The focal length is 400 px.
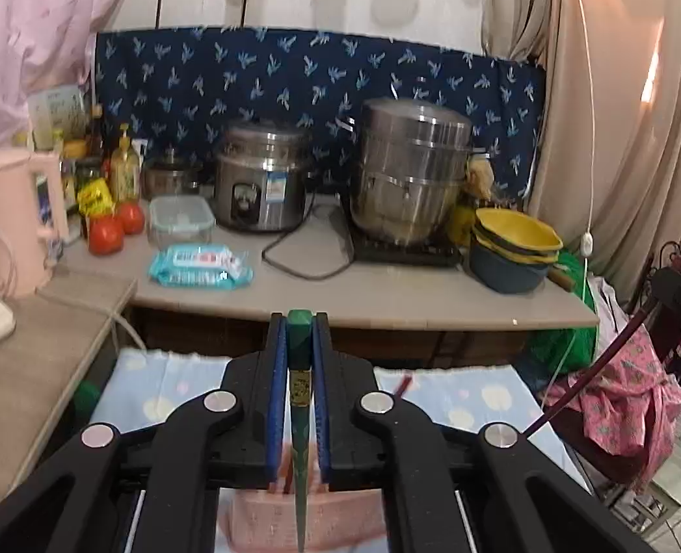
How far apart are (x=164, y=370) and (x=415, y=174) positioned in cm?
63.9

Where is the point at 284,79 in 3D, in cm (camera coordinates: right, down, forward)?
(-15.3, -56.1, 103.6)

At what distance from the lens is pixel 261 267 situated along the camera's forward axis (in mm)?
846

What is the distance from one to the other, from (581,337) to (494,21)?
1.02 m

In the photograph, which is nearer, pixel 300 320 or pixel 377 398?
pixel 377 398

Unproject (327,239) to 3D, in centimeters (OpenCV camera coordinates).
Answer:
(-3.3, -9.5, 102.4)

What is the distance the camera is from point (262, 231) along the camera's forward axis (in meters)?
0.98

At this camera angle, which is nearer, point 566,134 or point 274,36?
point 274,36

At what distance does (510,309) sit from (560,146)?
60.4 cm

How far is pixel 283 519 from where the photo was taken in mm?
307

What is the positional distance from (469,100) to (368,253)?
0.63 metres

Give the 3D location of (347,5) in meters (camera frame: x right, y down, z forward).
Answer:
(0.040, -0.832, 1.034)

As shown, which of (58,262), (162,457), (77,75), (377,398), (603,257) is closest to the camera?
(162,457)

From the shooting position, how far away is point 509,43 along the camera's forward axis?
1054 millimetres

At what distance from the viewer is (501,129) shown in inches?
43.63

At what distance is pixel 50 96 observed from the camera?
30.93 inches

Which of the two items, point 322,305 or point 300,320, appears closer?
point 300,320

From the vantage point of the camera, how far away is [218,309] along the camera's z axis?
0.70 meters

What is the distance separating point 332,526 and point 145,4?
1393mm

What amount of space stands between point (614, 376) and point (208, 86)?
4.849ft

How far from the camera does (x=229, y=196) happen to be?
91.5 centimetres

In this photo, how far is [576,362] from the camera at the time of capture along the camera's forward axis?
989 millimetres

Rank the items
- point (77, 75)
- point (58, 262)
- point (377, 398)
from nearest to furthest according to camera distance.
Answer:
1. point (377, 398)
2. point (58, 262)
3. point (77, 75)
